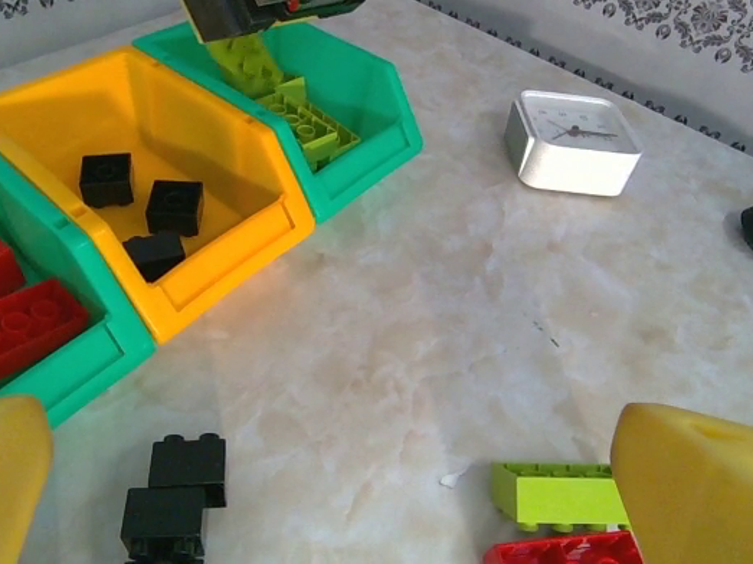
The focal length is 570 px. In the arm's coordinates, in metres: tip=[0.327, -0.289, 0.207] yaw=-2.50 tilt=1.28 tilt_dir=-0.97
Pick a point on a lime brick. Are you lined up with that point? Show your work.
Lime brick: at (559, 495)
Where the gripper would land, going straight down: below the picture
Error right in the picture ≈ 0.118 m
Error up in the picture ≈ 0.055 m
Picture right, in the arm's axes = (cos(yaw), sin(yaw)) = (cos(-2.50), sin(-2.50)) = (-0.801, -0.598)
Picture up, in the arm's axes = (-sin(yaw), cos(yaw)) = (0.598, -0.801)
Move = error right × picture right + error up × picture up = 0.118 × (-0.801, -0.598) + 0.055 × (0.598, -0.801) = (-0.062, -0.115) m
Target = tip + move = (0.327, -0.289) + (-0.062, -0.115) = (0.265, -0.404) m
Length of the move = √((-0.062)² + (-0.115)²) = 0.131 m
Lined up (within 0.02 m)? 0.131 ≥ 0.02, so no
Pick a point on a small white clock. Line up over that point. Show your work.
Small white clock: at (573, 140)
Where the gripper would land, going straight down: below the picture
Error right in the picture ≈ 0.204 m
Error up in the picture ≈ 0.316 m
Picture right, in the arm's axes = (cos(yaw), sin(yaw)) = (cos(-2.50), sin(-2.50)) = (-0.801, -0.598)
Picture up, in the arm's axes = (-sin(yaw), cos(yaw)) = (0.598, -0.801)
Move = error right × picture right + error up × picture up = 0.204 × (-0.801, -0.598) + 0.316 × (0.598, -0.801) = (0.026, -0.375) m
Target = tip + move = (0.327, -0.289) + (0.026, -0.375) = (0.353, -0.664) m
Length of the move = √(0.026² + (-0.375)²) = 0.376 m
Already lined up (within 0.02 m)? 0.376 ≥ 0.02, so no
